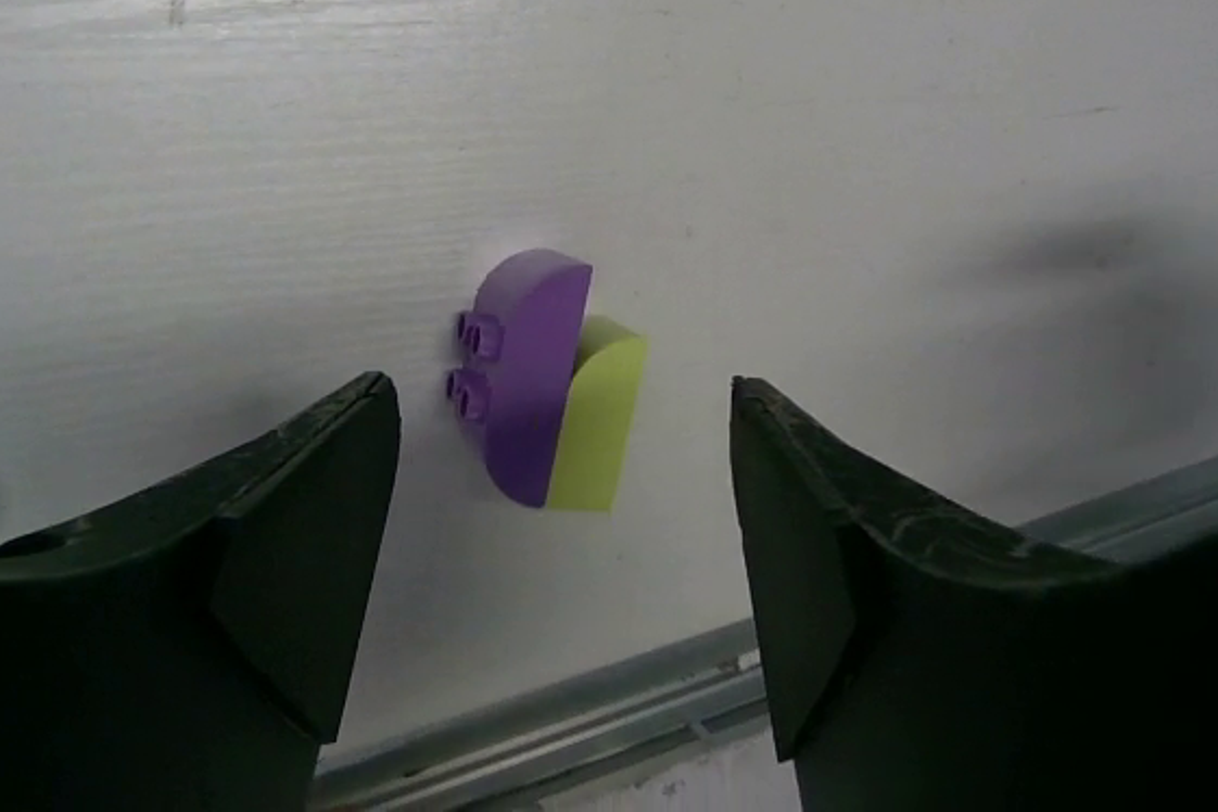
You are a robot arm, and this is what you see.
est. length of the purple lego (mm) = 58
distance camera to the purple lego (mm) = 206
